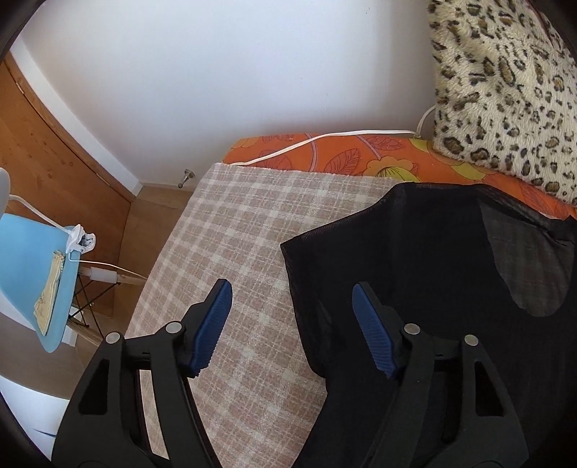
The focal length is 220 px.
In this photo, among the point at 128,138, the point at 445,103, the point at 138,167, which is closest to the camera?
the point at 445,103

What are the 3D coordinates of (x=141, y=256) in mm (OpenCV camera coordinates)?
(-708, 139, 885)

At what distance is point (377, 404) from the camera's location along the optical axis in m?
0.12

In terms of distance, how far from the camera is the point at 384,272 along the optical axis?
172mm

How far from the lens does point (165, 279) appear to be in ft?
0.91

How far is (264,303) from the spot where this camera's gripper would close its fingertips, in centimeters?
9.2

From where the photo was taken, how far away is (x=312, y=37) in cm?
22.5

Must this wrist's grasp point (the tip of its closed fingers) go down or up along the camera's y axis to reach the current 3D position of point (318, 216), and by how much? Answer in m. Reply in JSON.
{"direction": "up", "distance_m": 0.048}

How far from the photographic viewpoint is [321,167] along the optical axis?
0.28 metres

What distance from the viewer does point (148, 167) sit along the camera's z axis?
3.022ft

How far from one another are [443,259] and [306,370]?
150 mm

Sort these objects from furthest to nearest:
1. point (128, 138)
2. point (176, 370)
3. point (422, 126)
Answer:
point (128, 138)
point (422, 126)
point (176, 370)

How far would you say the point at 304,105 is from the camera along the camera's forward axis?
13.77 inches

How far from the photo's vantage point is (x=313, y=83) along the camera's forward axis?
11.84 inches

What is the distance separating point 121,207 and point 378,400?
1.47 meters

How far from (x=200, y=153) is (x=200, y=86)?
280mm

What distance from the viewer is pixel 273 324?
0.20 metres

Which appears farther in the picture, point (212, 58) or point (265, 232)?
point (212, 58)

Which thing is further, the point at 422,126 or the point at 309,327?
the point at 422,126

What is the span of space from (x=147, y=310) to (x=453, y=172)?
1.464ft

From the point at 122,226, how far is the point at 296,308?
4.353 feet

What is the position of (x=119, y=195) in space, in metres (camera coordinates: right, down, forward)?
(-1.046, -0.197, 1.062)

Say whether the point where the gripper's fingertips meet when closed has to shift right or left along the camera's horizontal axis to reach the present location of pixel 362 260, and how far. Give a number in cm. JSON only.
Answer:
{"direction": "right", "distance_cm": 6.2}

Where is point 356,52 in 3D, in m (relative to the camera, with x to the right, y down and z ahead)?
(0.089, -0.238, 0.223)

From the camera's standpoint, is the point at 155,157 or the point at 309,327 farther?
the point at 155,157

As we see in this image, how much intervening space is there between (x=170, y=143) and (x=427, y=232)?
76.9 cm

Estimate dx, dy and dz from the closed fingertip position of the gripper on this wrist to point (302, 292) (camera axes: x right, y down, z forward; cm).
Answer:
(1.0, 2.2, 6.7)
